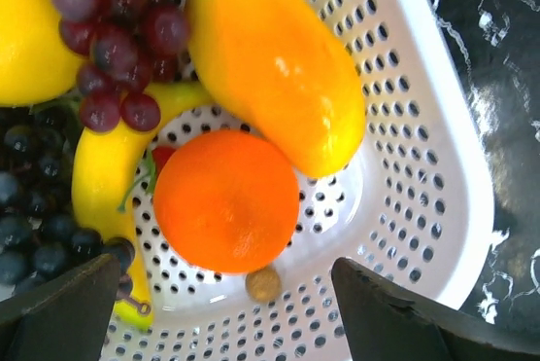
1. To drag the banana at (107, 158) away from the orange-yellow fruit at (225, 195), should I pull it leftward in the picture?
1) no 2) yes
2
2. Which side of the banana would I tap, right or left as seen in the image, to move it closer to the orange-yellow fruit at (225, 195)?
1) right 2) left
2
